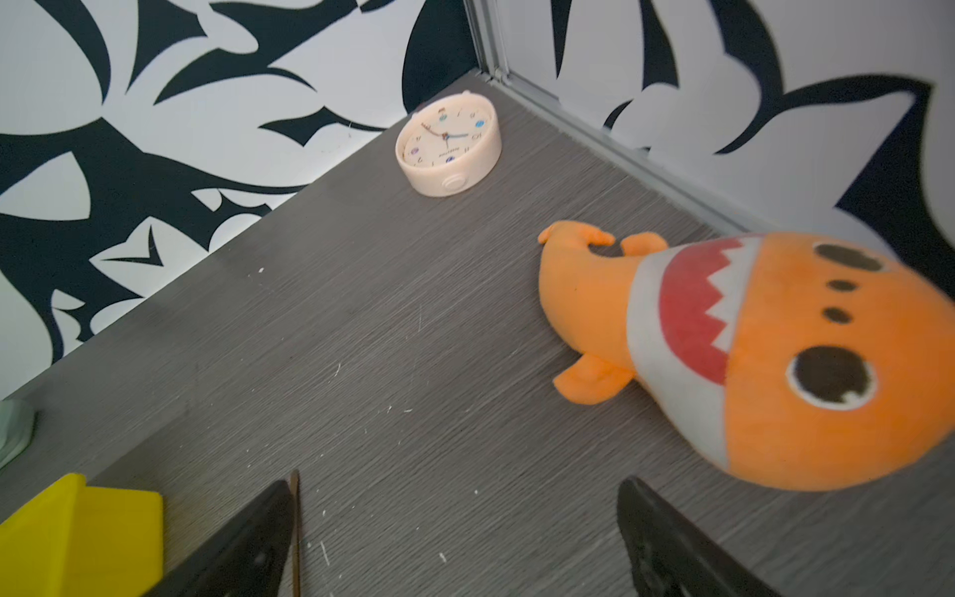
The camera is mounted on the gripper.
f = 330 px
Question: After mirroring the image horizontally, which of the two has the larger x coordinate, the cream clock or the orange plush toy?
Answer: the cream clock

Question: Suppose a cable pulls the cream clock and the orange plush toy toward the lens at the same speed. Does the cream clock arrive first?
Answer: no

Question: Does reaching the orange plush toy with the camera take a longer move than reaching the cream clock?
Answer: no

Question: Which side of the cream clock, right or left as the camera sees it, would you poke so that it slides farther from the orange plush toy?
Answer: right

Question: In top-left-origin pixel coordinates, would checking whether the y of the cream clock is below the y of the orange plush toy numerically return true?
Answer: yes

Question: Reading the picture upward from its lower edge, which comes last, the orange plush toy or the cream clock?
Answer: the cream clock

